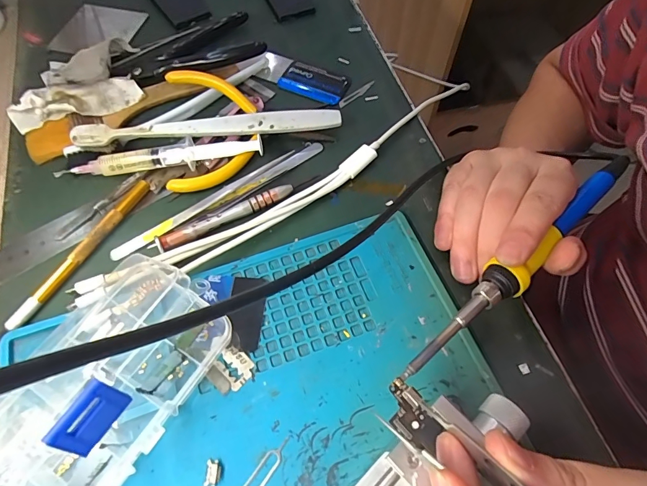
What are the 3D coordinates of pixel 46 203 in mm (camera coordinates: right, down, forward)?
(-190, -27, 269)

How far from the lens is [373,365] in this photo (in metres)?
0.214

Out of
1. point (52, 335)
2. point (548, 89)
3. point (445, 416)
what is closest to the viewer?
point (445, 416)

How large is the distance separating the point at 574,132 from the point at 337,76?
0.771 feet

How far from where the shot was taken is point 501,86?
1.143 meters

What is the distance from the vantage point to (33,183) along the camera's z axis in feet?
0.908

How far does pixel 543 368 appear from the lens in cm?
21.4

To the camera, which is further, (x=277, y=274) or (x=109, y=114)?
(x=109, y=114)

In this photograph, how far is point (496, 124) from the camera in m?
1.042

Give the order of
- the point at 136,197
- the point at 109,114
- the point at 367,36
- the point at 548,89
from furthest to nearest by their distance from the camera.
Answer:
the point at 548,89 → the point at 367,36 → the point at 109,114 → the point at 136,197

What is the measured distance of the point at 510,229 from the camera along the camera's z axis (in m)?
0.209

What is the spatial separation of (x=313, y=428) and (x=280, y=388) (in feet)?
0.086

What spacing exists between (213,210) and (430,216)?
0.475 feet

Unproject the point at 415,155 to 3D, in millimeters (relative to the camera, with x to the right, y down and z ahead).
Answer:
(67, -64, 286)

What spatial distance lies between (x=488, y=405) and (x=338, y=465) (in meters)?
0.079

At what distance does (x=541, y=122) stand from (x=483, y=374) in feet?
0.907

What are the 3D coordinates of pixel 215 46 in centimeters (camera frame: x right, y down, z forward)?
(-9.4, -17.2, 34.1)

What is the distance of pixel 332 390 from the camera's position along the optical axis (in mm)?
208

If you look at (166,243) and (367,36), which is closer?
(166,243)

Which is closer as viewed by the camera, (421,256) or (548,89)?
(421,256)

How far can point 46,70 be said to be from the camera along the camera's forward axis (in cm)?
32.2

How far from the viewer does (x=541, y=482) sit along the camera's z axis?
0.426 feet
